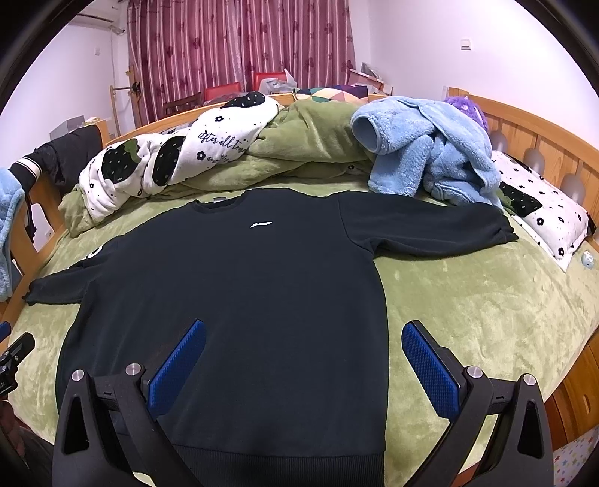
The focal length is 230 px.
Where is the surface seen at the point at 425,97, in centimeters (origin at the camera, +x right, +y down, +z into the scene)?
(88.2, -115.2, 121.9)

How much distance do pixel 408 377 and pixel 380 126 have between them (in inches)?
19.41

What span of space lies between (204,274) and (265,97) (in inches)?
25.62

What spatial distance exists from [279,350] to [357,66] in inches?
102.80

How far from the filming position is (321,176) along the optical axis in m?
0.674

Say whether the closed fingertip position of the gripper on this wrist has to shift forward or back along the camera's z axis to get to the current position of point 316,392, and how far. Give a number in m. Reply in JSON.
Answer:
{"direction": "forward", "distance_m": 0.088}

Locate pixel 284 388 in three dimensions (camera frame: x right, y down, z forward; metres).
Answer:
(-0.022, 0.147, 0.225)

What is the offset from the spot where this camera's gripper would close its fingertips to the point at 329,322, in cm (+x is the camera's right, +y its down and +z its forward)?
(3.2, 5.1, 16.3)

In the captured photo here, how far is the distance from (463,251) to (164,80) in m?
2.678

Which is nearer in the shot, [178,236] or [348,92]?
[178,236]

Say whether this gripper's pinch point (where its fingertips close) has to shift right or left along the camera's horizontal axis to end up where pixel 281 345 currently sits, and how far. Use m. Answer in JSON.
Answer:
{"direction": "left", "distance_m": 0.029}

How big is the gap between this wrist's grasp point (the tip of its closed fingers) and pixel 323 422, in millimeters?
147

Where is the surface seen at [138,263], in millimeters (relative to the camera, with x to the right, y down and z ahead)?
(-352, 18, 398)

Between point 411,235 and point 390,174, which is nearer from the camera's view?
point 411,235

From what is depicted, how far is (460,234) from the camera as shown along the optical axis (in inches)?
16.56

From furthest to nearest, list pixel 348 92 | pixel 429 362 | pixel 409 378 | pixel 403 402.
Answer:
pixel 348 92
pixel 409 378
pixel 403 402
pixel 429 362

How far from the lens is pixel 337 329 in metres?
0.282

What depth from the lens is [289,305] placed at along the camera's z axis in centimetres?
31.9

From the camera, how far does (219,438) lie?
0.172 m

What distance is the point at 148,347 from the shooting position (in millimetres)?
262

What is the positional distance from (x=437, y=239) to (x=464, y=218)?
0.421 feet

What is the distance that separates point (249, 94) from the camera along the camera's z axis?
0.611 meters

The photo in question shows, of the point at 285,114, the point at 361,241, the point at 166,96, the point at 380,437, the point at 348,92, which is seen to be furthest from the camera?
the point at 166,96

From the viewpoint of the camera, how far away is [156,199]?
0.668 metres

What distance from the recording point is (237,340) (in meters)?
0.276

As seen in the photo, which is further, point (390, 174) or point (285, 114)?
point (285, 114)

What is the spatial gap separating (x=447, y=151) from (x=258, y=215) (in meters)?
0.517
